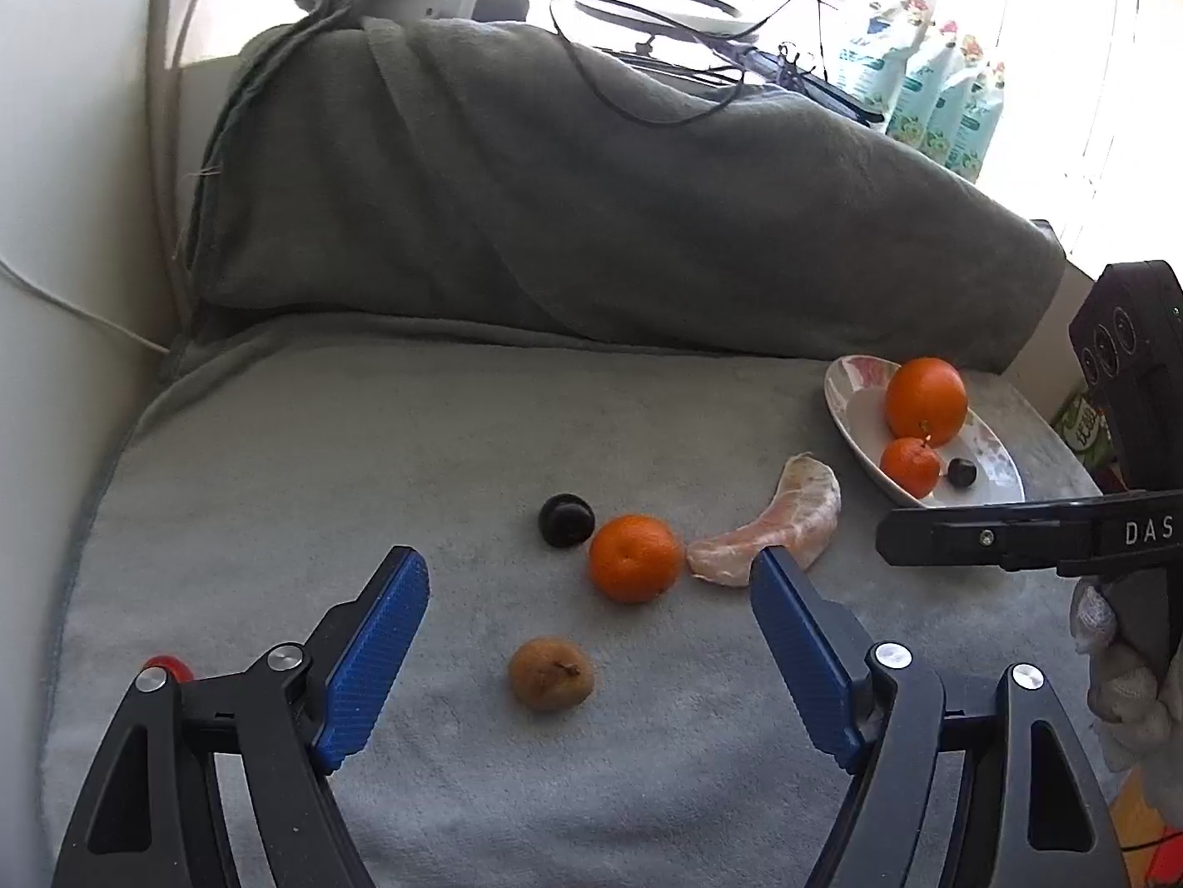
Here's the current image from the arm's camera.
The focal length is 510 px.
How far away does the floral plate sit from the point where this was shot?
Its depth is about 33 cm.
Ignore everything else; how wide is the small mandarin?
4 cm or so.
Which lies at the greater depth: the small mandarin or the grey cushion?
The grey cushion is farther.
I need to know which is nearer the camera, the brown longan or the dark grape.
Closer: the brown longan
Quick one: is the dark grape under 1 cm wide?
no
